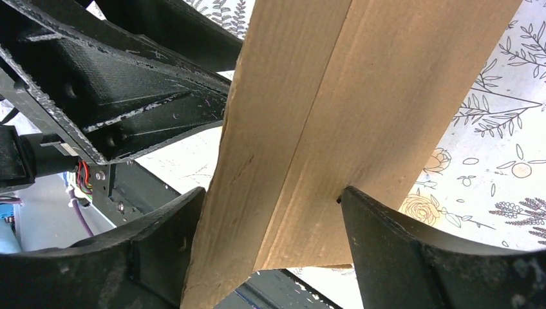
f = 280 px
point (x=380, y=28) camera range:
107 millimeters
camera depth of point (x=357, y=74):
112 millimeters
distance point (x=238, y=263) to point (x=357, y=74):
96 millimeters
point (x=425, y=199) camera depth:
195 millimeters
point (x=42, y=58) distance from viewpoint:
106 millimeters
